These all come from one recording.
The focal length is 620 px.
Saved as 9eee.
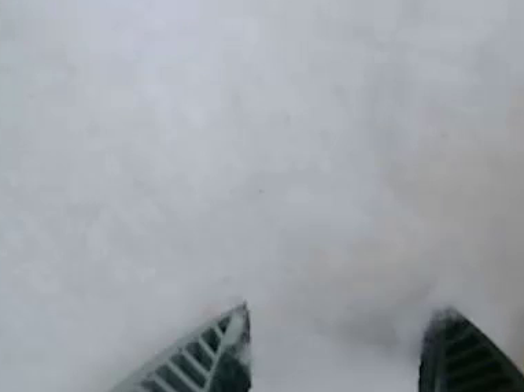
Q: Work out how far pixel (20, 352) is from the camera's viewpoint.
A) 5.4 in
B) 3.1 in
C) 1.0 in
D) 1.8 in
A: A) 5.4 in
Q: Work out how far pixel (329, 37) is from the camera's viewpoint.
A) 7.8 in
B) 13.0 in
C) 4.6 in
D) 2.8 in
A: C) 4.6 in
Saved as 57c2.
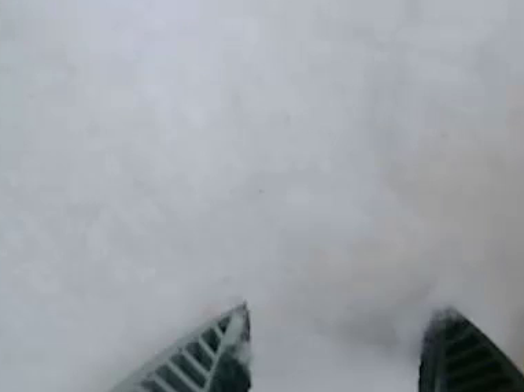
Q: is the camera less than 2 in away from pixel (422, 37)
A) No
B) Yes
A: A) No
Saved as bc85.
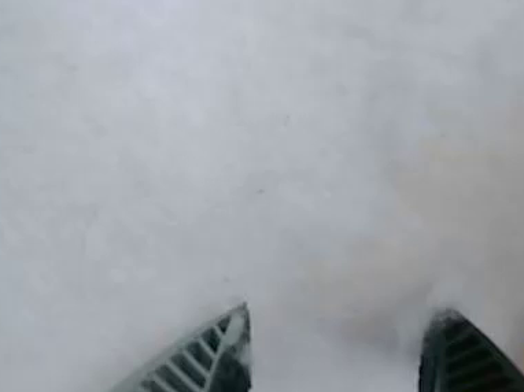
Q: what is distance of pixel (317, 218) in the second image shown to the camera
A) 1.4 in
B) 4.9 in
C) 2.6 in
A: B) 4.9 in
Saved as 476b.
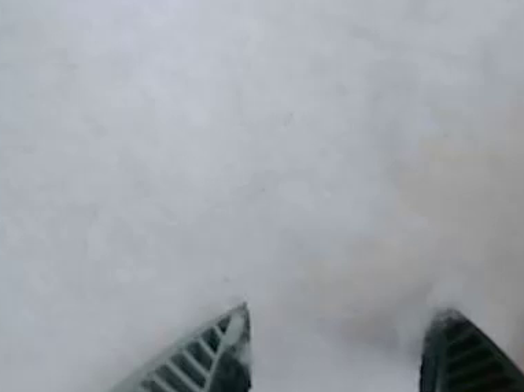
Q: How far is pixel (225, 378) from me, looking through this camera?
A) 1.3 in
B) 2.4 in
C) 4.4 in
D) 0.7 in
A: C) 4.4 in
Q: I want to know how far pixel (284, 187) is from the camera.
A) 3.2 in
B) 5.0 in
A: B) 5.0 in
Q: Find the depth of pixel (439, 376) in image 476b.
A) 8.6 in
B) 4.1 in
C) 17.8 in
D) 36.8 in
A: B) 4.1 in
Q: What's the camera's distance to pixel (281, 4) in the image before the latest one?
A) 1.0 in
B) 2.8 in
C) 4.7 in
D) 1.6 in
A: C) 4.7 in
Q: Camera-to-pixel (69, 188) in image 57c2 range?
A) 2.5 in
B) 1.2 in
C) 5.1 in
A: C) 5.1 in
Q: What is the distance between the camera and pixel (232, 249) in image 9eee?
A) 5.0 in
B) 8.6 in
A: A) 5.0 in
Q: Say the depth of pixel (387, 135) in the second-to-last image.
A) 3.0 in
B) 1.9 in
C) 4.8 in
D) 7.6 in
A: C) 4.8 in
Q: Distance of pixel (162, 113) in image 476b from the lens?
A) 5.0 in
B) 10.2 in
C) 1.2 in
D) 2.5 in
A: A) 5.0 in
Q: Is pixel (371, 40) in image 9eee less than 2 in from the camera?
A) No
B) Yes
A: A) No
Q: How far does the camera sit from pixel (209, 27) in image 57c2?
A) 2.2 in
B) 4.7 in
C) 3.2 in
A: B) 4.7 in
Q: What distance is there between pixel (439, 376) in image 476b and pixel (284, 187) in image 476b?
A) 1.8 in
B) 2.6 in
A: A) 1.8 in
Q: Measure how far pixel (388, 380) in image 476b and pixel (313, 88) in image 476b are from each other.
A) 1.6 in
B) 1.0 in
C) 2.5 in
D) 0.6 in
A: C) 2.5 in
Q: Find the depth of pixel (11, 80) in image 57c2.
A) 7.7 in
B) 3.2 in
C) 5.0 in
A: C) 5.0 in
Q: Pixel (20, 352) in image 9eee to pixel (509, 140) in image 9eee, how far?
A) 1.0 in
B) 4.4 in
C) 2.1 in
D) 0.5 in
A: B) 4.4 in
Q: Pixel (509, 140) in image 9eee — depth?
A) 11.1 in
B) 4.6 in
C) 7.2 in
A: B) 4.6 in
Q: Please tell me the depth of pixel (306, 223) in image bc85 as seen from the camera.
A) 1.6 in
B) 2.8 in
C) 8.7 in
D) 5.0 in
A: D) 5.0 in
